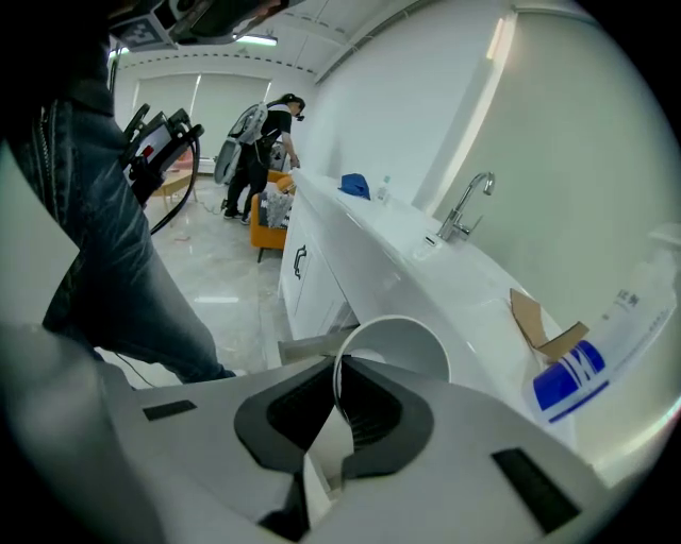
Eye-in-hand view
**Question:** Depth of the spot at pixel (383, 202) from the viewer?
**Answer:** approximately 73.1 centimeters

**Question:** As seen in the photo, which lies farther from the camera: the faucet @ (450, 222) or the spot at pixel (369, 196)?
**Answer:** the spot at pixel (369, 196)

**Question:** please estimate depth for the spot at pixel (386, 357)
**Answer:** approximately 12.7 centimeters

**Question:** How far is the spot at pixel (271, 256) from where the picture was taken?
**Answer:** approximately 136.1 centimeters

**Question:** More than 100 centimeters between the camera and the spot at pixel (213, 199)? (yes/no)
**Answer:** yes

